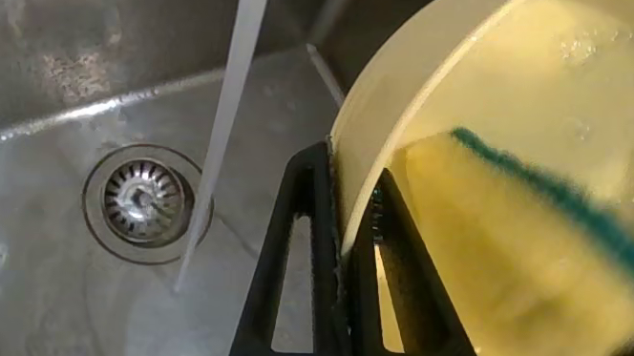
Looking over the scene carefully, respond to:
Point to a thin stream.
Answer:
(241, 62)

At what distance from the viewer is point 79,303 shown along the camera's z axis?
51.2 cm

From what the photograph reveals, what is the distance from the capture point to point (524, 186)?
17.6 cm

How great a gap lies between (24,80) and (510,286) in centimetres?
44.0

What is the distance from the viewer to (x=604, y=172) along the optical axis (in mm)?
183

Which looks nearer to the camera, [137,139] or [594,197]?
[594,197]

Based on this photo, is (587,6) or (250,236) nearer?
(587,6)

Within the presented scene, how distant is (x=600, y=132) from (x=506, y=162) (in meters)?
0.03

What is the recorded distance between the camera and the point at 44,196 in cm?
53.3

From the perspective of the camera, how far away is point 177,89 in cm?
60.1

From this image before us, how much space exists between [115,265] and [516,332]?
1.411ft

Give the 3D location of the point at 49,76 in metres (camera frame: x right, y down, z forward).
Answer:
(-0.222, -0.084, 0.498)

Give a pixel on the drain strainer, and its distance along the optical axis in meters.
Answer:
(144,201), 0.562 meters

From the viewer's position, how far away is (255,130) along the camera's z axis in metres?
0.63

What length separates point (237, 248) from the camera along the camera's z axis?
582 mm

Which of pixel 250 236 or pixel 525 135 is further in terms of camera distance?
pixel 250 236

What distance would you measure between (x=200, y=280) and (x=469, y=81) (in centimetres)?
43.2

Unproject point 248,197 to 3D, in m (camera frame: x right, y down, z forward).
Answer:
(-0.068, 0.019, 0.607)

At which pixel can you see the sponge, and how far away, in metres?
[517,252], 0.174 metres

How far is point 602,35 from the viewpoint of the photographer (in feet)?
0.54
